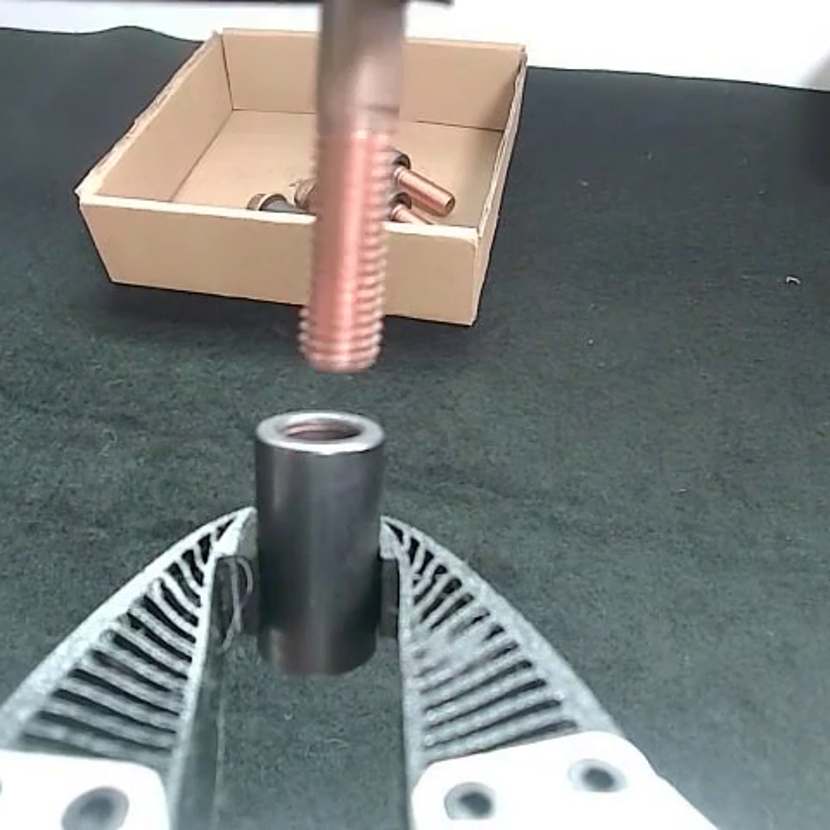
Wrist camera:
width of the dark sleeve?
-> 1.9 centimeters
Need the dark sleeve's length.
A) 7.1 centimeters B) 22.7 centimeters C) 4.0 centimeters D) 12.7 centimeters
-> C
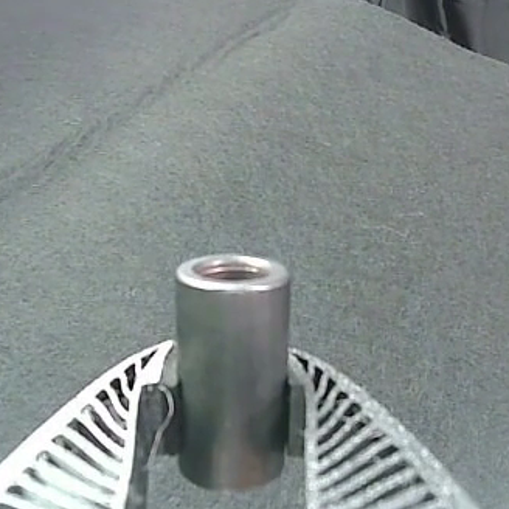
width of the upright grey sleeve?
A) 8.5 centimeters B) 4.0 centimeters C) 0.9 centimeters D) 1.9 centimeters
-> D
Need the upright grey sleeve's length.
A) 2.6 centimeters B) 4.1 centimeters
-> B
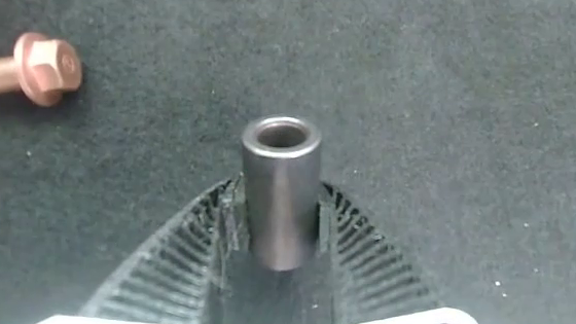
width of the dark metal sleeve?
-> 1.8 centimeters
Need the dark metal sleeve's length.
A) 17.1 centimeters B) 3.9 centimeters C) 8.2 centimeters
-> B
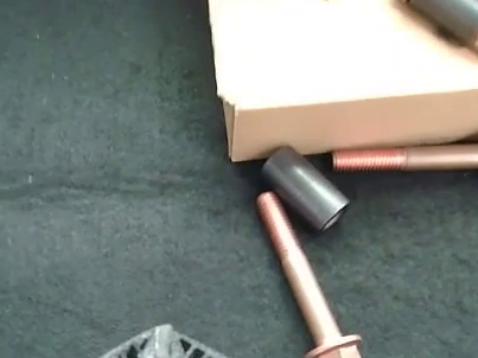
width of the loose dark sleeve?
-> 1.9 centimeters
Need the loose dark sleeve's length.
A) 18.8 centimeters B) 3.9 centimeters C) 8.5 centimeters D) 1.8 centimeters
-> B
